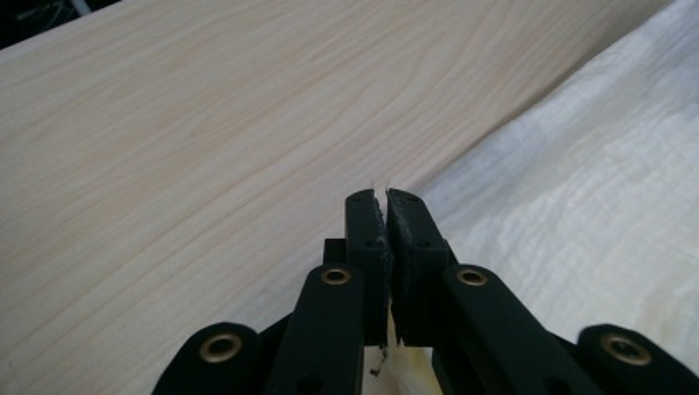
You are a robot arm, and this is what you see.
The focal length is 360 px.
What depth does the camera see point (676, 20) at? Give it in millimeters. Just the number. 244
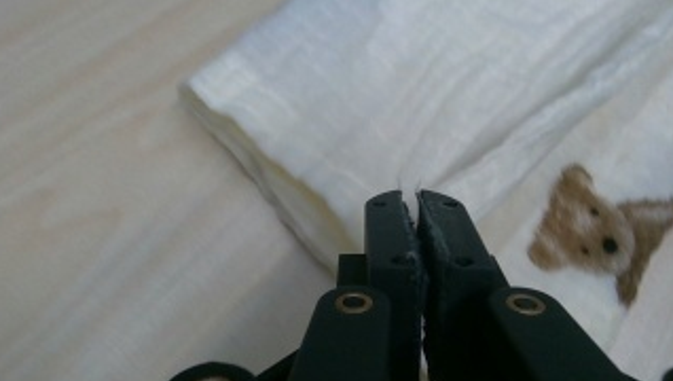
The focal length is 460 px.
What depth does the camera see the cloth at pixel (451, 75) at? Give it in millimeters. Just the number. 166
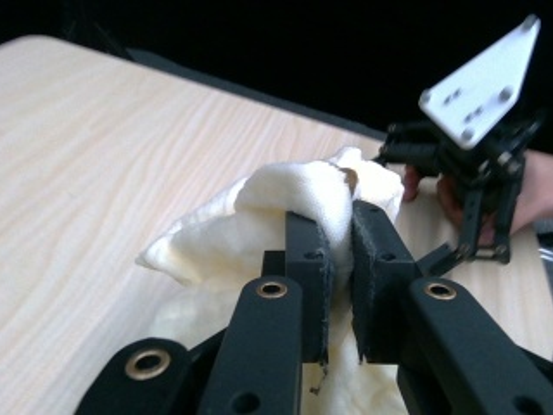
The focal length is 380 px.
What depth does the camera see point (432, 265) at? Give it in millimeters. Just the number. 256
